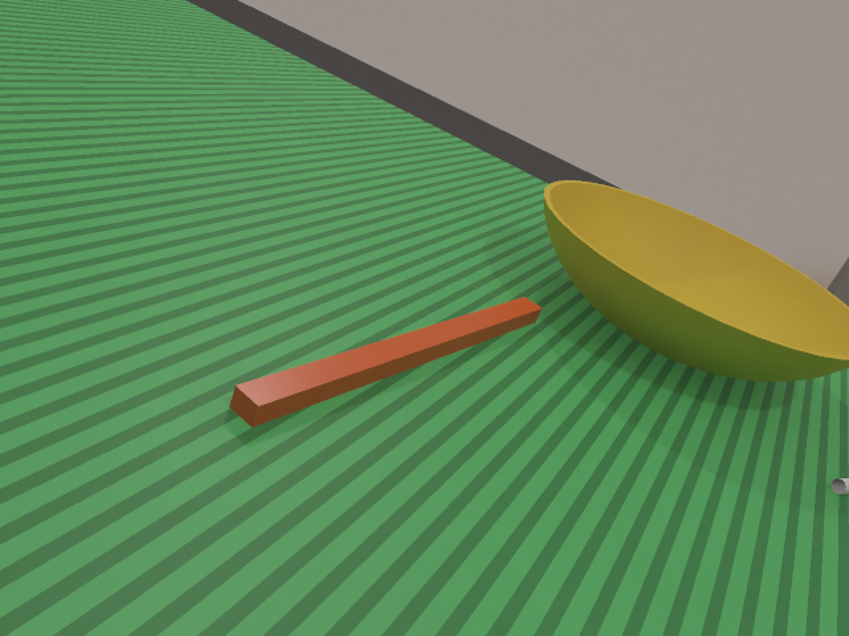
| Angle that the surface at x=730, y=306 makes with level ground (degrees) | 34 |
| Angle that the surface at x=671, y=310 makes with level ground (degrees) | 64 |
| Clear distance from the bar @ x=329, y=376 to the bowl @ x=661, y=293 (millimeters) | 23 |
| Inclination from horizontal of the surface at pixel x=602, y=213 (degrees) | 54 |
